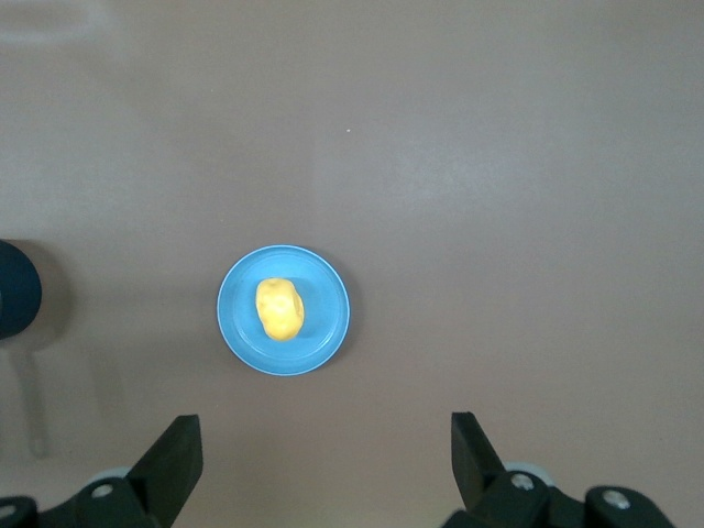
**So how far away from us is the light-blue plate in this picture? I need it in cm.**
roughly 63.9 centimeters

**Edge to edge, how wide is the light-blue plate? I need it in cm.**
roughly 19.9 centimeters

